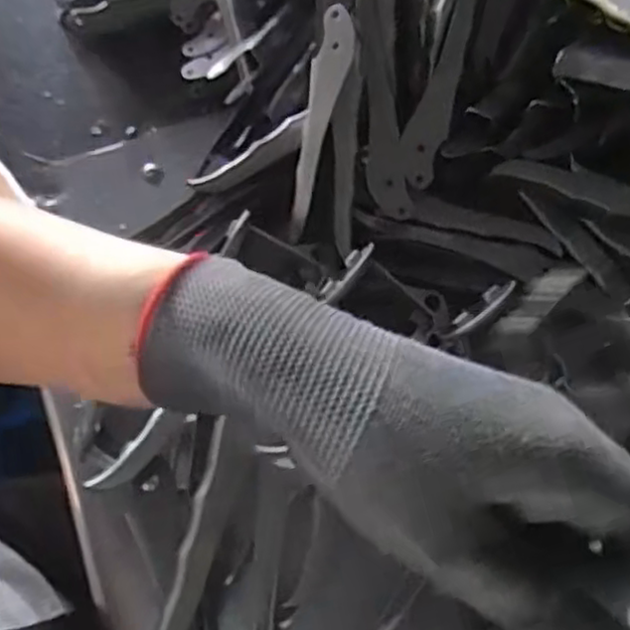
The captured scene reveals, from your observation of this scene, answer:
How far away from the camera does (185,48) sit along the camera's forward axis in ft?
1.465

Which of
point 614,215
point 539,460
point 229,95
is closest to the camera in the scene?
point 539,460

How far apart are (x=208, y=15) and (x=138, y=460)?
11.58 inches

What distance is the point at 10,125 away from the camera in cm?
45.4

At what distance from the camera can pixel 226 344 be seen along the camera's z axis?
20.2 centimetres

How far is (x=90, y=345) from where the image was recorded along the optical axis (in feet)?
0.729

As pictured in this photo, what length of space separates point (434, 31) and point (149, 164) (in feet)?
0.609

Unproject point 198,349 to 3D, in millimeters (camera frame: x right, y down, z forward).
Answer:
(-33, 9, 204)

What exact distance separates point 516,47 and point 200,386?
279mm

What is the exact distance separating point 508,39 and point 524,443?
0.896 feet

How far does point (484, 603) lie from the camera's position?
0.627 feet

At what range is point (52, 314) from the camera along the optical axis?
22.3 cm

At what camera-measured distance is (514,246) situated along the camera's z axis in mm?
381

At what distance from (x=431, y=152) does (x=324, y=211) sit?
0.216 ft

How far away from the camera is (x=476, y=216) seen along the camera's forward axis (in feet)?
1.270

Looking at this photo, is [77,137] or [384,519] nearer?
[384,519]

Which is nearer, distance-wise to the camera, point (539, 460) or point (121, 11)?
point (539, 460)

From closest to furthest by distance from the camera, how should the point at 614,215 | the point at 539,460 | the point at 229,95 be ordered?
the point at 539,460
the point at 614,215
the point at 229,95

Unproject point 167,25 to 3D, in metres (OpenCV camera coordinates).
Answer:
(-0.098, -0.193, 0.461)

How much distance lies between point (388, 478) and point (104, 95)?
1.186 feet

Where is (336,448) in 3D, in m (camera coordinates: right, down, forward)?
(0.006, 0.035, 0.191)

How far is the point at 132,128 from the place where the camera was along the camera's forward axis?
1.461ft

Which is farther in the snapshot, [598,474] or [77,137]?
[77,137]
